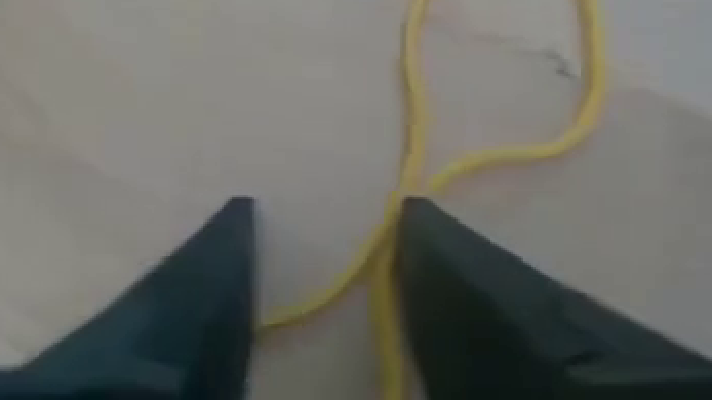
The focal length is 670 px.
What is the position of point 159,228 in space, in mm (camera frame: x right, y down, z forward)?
(-24, 4, 80)

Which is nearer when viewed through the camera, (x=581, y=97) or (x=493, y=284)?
(x=493, y=284)

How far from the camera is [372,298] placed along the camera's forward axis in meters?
0.085

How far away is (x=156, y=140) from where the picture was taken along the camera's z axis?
8.1 centimetres

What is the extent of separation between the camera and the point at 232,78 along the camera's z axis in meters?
0.084

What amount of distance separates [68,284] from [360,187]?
0.037m

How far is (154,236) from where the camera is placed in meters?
0.080

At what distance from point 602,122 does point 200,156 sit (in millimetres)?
54

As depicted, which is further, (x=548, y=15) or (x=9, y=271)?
(x=548, y=15)

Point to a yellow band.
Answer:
(513,31)

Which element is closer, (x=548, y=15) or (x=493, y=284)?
(x=493, y=284)

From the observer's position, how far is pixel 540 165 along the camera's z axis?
92 mm

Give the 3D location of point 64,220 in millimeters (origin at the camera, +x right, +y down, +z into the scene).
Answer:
(-35, 3, 77)

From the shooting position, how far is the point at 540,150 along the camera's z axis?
0.303 feet

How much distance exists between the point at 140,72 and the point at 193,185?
0.052 ft

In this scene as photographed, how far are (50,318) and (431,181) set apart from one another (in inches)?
1.96

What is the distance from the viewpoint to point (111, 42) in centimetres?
8.1

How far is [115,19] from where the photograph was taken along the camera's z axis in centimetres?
8.2
